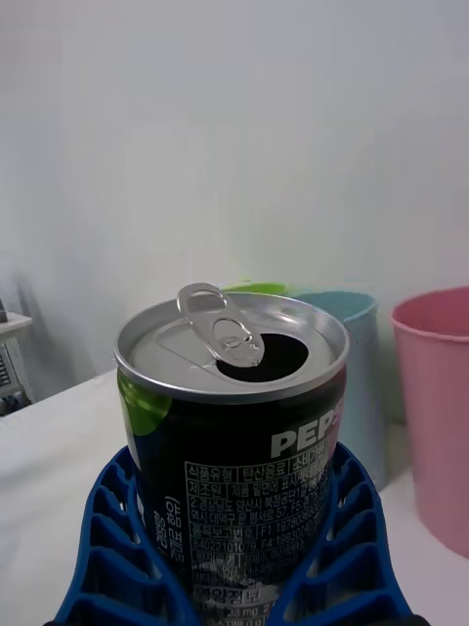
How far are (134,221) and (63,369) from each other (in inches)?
43.61

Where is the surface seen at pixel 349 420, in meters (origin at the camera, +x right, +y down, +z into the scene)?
(0.130, 0.114, 0.420)

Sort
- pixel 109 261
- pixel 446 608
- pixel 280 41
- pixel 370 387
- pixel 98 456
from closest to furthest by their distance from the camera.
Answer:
pixel 446 608 < pixel 370 387 < pixel 280 41 < pixel 98 456 < pixel 109 261

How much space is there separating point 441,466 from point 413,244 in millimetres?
263

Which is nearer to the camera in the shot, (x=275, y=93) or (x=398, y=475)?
(x=398, y=475)

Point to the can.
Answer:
(235, 430)

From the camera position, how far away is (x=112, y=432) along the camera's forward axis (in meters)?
0.725

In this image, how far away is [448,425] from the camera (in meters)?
0.316

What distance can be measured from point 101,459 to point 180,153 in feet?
1.877

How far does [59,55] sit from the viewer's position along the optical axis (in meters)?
0.920

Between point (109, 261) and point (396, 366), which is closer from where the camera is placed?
point (396, 366)

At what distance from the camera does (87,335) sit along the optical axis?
4.617 ft

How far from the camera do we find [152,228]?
2.887ft

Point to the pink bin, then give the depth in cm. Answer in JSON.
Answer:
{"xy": [441, 411], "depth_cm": 31.7}

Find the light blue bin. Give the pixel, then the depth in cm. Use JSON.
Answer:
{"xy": [357, 382], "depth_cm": 41.3}

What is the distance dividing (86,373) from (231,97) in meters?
1.257

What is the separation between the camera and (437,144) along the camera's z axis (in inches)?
16.51

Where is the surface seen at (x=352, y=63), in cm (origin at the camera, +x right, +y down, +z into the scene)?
(14.7, -30.6, 45.9)

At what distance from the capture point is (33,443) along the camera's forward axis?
747 mm

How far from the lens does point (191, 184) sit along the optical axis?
73.7 centimetres
